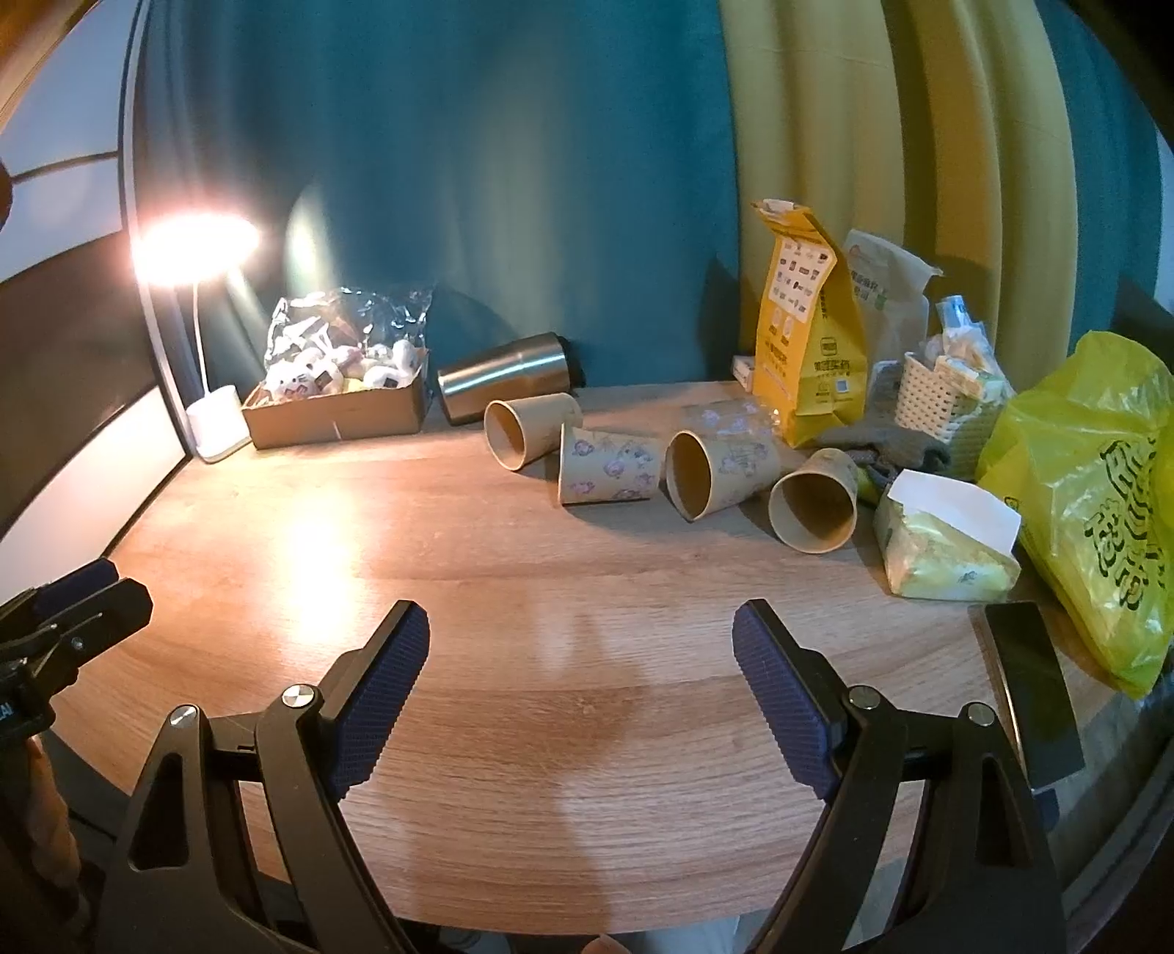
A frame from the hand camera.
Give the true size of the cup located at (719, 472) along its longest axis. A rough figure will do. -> ~105mm
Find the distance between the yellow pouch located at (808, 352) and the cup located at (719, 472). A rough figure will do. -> ~188mm
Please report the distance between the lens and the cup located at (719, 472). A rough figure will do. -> ~343mm
